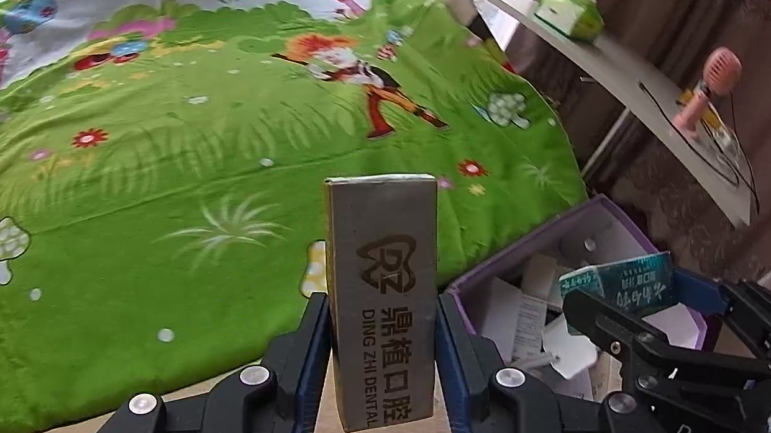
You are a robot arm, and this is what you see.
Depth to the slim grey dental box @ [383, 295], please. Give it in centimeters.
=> 10.2 cm from the camera.
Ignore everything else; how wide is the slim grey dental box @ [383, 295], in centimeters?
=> Approximately 3.0 cm.
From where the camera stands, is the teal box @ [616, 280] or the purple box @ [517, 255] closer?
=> Going with the teal box.
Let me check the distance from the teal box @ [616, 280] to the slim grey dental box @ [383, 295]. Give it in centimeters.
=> Just about 11.9 cm.
